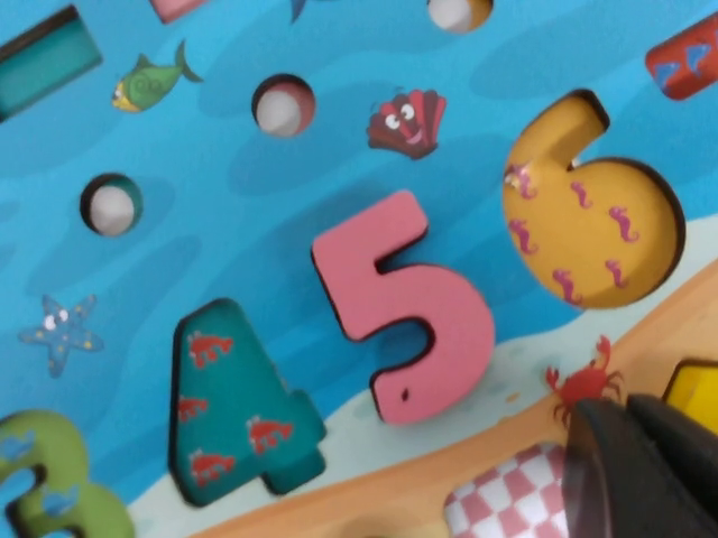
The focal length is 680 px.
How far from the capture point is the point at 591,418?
0.346ft
